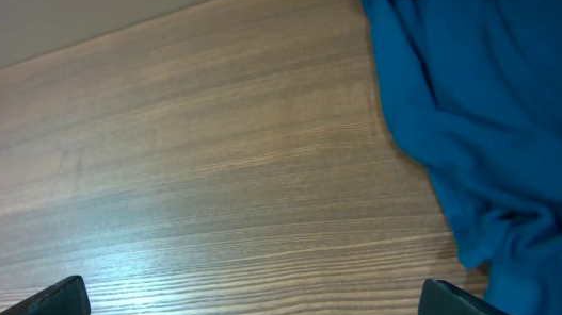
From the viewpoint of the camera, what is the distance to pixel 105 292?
399 millimetres

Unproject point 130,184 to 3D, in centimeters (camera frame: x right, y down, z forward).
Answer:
(-21.2, 3.8, 47.5)

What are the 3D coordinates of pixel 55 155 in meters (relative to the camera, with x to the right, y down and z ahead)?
(-0.368, -0.003, 0.542)

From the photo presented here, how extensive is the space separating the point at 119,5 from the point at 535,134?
2.219 ft

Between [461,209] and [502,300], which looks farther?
[461,209]

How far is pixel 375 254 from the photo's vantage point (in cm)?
35.5

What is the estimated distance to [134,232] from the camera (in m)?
0.433

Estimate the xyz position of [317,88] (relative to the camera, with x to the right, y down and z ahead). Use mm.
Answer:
(49, -95, 485)

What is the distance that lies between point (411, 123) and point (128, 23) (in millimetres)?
574

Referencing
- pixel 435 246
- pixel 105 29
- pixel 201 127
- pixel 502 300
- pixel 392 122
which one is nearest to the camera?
pixel 502 300

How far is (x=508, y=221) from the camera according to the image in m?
0.320

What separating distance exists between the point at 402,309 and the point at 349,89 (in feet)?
0.905

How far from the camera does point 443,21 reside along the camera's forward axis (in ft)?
1.457

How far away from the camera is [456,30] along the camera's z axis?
0.434m

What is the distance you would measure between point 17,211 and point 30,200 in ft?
0.078

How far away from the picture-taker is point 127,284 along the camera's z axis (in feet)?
1.308

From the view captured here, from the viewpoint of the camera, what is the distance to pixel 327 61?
1.664ft

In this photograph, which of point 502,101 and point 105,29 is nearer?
point 502,101

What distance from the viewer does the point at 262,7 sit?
1.991 feet

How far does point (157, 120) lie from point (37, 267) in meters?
0.262

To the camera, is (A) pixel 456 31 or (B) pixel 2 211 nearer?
(A) pixel 456 31

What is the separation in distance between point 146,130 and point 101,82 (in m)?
0.176

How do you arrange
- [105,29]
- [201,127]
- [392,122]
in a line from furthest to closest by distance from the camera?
[105,29] > [201,127] > [392,122]
